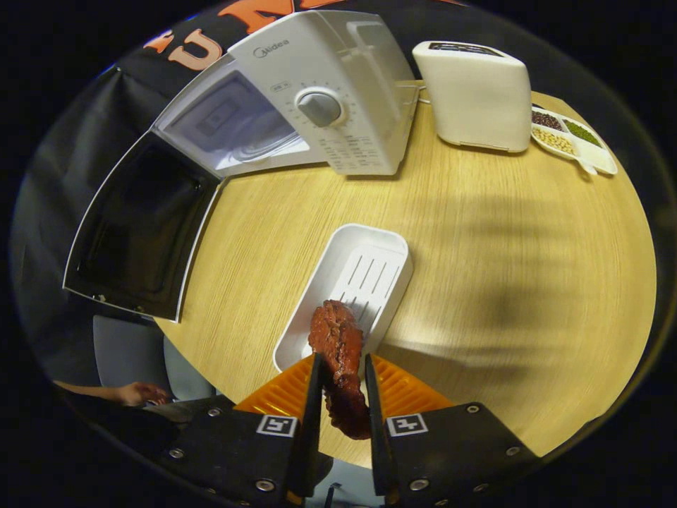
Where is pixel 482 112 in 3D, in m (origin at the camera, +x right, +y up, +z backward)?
(0.157, 0.183, -0.169)

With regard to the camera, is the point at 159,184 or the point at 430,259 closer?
the point at 430,259

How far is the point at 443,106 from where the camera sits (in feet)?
0.627

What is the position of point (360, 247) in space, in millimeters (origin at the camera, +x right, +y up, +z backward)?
(21, 7, -222)

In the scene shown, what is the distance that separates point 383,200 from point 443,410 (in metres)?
0.244

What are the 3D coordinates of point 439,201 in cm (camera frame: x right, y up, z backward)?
(11.0, 6.7, -23.0)

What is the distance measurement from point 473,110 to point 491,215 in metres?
0.141

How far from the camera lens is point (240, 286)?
0.303 meters

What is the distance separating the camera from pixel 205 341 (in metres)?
0.302

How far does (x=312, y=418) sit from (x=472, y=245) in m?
0.209

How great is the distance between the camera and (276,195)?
34.6 cm

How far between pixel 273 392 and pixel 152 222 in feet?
1.328

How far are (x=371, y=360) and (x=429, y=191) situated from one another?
8.28 inches

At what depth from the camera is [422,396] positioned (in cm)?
8.2

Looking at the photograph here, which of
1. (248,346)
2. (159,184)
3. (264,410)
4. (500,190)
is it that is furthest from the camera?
(159,184)

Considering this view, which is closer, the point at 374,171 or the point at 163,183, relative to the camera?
the point at 374,171

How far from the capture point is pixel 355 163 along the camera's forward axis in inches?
9.82

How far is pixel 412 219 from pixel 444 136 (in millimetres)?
143

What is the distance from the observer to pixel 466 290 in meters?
0.185

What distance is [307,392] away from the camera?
0.294 ft

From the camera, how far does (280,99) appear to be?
0.545ft

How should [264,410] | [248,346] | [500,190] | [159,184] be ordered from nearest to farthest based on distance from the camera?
[264,410] < [500,190] < [248,346] < [159,184]

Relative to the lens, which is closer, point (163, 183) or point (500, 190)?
point (500, 190)
